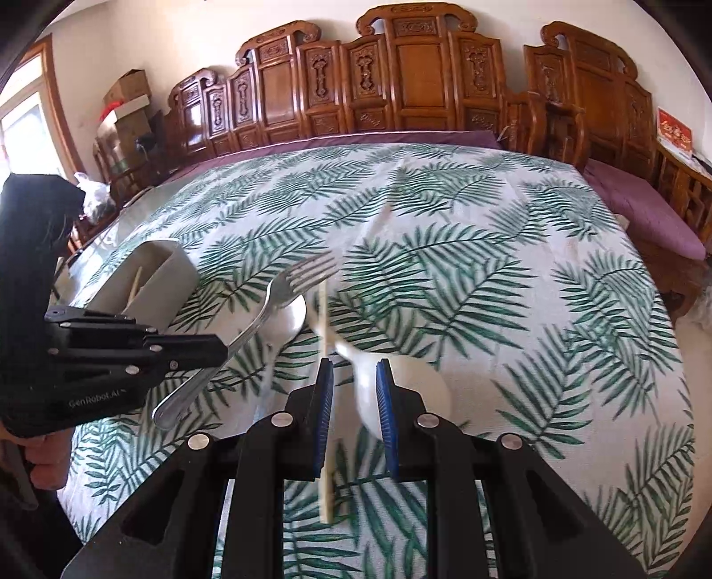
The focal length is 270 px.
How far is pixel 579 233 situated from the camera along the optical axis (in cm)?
24.4

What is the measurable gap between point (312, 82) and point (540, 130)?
1.053 meters

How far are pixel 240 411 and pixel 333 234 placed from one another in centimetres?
20.7

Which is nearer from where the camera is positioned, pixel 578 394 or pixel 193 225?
pixel 578 394

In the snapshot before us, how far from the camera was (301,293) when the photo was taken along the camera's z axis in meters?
0.212

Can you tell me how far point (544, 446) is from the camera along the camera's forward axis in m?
0.121

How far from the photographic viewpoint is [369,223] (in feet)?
0.993

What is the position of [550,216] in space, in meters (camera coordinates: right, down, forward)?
(0.250, -0.107, 0.272)

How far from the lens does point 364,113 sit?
1.008 m

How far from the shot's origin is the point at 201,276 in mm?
295

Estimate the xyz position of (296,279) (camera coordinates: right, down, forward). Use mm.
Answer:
(-45, -16, 208)

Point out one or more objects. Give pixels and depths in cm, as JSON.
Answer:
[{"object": "chopstick", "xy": [325, 497], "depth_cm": 12.8}, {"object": "palm-leaf cloth", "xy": [490, 267], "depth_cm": 22.8}]

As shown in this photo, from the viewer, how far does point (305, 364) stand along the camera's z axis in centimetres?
19.3

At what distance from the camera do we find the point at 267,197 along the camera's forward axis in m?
0.414

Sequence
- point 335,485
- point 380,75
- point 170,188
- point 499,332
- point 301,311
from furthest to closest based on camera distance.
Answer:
point 380,75 → point 170,188 → point 301,311 → point 499,332 → point 335,485

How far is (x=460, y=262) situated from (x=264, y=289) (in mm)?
188

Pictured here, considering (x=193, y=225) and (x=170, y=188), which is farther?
(x=170, y=188)

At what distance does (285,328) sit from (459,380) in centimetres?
13.7
